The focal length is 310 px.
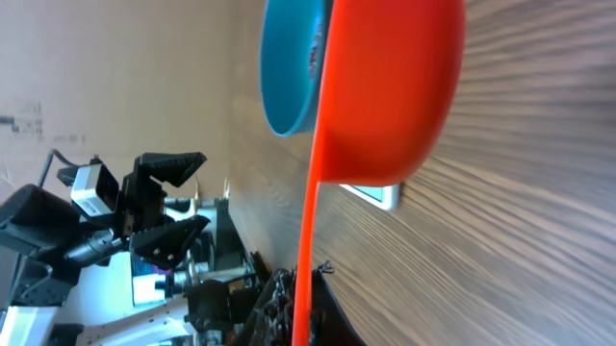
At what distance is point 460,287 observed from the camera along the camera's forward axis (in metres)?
0.240

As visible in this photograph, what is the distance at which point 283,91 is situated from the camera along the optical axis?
370mm

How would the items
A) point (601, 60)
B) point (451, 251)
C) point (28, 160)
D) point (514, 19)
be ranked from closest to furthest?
point (601, 60)
point (514, 19)
point (451, 251)
point (28, 160)

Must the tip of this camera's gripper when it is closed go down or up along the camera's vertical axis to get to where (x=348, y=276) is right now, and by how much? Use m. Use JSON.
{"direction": "down", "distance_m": 0.097}

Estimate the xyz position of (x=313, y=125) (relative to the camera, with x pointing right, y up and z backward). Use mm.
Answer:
(7, 41, -277)

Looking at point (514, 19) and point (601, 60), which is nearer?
point (601, 60)

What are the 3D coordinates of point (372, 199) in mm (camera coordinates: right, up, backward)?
(69, -29, -319)

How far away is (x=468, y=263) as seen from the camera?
23.4cm

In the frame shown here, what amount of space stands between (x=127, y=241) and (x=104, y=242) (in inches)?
1.56

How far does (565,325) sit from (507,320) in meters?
0.034

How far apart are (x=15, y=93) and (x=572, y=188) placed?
3.709 ft

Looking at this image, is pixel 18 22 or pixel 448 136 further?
pixel 18 22

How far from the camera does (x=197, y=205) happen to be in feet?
3.719

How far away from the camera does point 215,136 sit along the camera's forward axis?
3.503ft

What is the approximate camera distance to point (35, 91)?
2.702 feet

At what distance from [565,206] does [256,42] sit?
0.745 meters

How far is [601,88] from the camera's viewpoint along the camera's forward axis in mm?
161

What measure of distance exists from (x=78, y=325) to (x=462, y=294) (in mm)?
645

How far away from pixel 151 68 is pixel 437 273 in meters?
0.939

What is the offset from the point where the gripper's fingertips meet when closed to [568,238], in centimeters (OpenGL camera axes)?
(14.9, -0.3, -8.0)

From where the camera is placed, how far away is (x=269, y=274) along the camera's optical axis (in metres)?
0.697

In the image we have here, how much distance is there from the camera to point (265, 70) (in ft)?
1.215

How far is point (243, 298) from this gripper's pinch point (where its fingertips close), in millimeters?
589

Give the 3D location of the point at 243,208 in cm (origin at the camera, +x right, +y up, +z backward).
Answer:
(-18.9, -11.1, -94.9)

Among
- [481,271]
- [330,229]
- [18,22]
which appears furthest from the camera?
[18,22]

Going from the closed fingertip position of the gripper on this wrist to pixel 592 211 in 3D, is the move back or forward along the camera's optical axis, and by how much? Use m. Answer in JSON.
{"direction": "forward", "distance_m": 0.069}

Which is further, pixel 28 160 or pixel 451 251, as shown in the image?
pixel 28 160
